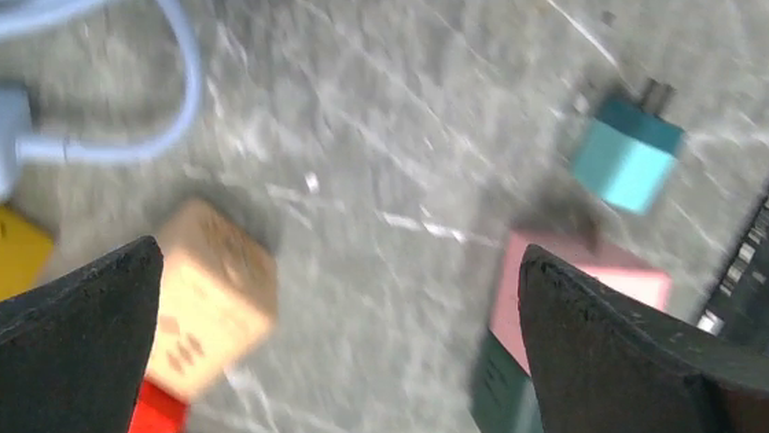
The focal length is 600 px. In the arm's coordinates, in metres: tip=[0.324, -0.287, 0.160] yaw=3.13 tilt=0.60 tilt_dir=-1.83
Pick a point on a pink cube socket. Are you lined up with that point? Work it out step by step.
Pink cube socket: at (607, 261)
Where the gripper would land if it went straight down: (305, 128)
Gap right in the picture ≈ 0.141 m
Gap up in the picture ≈ -0.059 m
Picture right, in the arm's axes = (cos(yaw), sin(yaw)) = (cos(3.13), sin(3.13)) = (-1.000, 0.012)
Picture up, in the arm's axes = (-sin(yaw), cos(yaw)) = (-0.012, -1.000)
Move = gap right · picture right + gap up · picture up = 0.141 · (-1.000, 0.012) + (-0.059) · (-0.012, -1.000) = (-0.140, 0.061) m
Goal = tip + move = (0.324, -0.287) + (-0.140, 0.061) = (0.184, -0.226) m
Distance to move = √((-0.140)² + 0.061²) = 0.153 m
Lined up (within 0.02 m)? 0.153 ≥ 0.02, so no
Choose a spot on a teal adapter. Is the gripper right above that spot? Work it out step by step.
Teal adapter: at (626, 154)
Where the gripper would land if it went straight down: (305, 128)
Gap right in the picture ≈ 0.145 m
Gap up in the picture ≈ -0.008 m
Picture right, in the arm's axes = (cos(yaw), sin(yaw)) = (cos(3.13), sin(3.13)) = (-1.000, 0.012)
Picture up, in the arm's axes = (-sin(yaw), cos(yaw)) = (-0.012, -1.000)
Move = gap right · picture right + gap up · picture up = 0.145 · (-1.000, 0.012) + (-0.008) · (-0.012, -1.000) = (-0.145, 0.010) m
Goal = tip + move = (0.324, -0.287) + (-0.145, 0.010) = (0.179, -0.277) m
Distance to move = √((-0.145)² + 0.010²) = 0.145 m
Lined up (within 0.02 m)? 0.145 ≥ 0.02, so no
